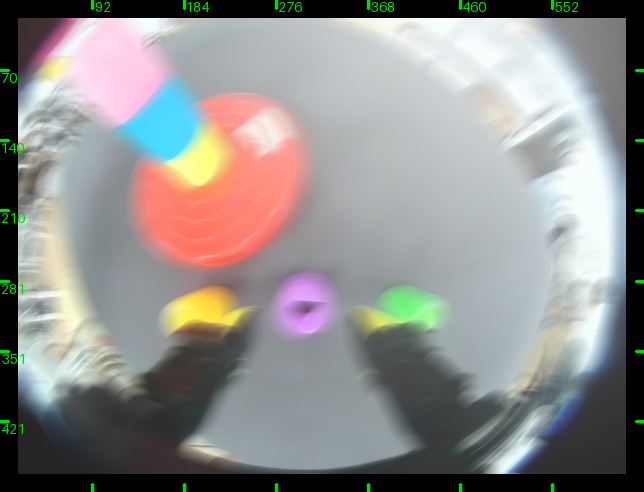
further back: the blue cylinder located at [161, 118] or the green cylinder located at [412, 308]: the green cylinder
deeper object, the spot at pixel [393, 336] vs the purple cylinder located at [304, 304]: the purple cylinder located at [304, 304]
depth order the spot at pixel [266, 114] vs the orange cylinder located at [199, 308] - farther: the spot at pixel [266, 114]
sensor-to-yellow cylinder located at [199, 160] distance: 114 millimetres
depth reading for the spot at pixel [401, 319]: 127 millimetres
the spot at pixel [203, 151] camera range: 111 millimetres
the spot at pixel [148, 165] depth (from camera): 141 millimetres
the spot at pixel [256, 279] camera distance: 158 millimetres
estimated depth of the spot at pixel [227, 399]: 144 millimetres
